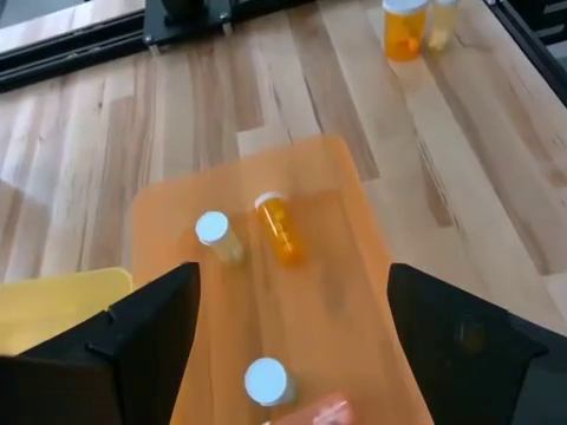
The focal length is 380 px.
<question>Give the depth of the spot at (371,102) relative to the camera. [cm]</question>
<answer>Close to 42.1 cm.</answer>
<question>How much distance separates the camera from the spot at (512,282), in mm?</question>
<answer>Around 302 mm.</answer>
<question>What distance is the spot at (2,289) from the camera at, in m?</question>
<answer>The camera is 0.311 m from the spot at (2,289).</answer>
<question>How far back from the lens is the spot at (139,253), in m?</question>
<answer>Somewhere near 0.309 m.</answer>
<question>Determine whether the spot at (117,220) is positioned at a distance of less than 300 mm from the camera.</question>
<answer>No.</answer>
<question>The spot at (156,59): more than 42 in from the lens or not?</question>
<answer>No.</answer>
